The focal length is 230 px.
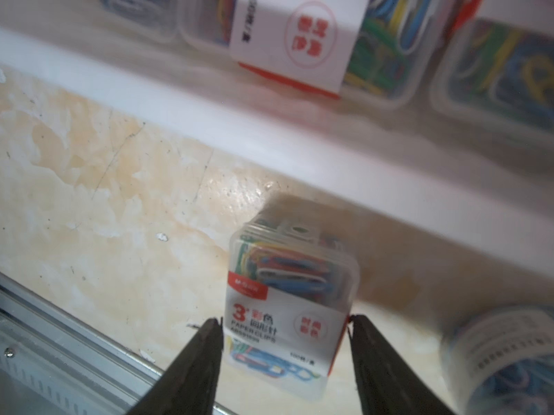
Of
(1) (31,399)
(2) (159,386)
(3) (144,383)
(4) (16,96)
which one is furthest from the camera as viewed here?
(1) (31,399)

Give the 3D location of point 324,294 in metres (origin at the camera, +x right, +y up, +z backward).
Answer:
(0.017, -0.029, -0.082)

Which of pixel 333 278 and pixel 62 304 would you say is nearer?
pixel 333 278

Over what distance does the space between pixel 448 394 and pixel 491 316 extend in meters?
0.050

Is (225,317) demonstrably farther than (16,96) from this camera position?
No

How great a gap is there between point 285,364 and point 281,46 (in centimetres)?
10.4

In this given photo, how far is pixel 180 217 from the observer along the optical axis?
12.8 cm

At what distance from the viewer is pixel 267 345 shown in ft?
0.303

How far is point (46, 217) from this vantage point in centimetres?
16.2

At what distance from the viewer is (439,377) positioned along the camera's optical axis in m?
0.111

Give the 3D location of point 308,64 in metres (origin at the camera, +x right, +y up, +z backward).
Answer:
(0.009, 0.037, -0.064)

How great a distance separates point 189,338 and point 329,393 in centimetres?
9.3

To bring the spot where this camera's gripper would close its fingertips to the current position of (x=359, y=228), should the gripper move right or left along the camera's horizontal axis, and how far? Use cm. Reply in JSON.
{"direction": "right", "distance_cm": 3.3}

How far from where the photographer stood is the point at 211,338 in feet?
0.281

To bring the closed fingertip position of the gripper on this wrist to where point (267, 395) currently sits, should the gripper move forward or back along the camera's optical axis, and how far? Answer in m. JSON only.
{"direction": "forward", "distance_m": 0.055}

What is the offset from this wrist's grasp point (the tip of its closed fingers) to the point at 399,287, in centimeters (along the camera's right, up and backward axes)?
(5.2, 1.6, -0.8)

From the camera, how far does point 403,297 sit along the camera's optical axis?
0.104m

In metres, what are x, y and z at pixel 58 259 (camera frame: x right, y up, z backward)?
(-0.157, -0.035, -0.173)

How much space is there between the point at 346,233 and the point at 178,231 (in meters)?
0.090

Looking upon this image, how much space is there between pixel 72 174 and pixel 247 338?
13.8 cm

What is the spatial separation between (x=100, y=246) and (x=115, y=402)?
0.473ft

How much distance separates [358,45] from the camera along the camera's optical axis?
61 millimetres

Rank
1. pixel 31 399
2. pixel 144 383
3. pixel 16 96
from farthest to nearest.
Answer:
pixel 31 399 → pixel 144 383 → pixel 16 96

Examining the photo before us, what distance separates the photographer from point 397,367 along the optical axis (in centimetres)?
6.7

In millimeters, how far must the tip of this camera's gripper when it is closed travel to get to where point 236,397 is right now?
102

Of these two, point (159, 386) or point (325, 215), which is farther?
point (325, 215)

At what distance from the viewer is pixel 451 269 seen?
94 mm
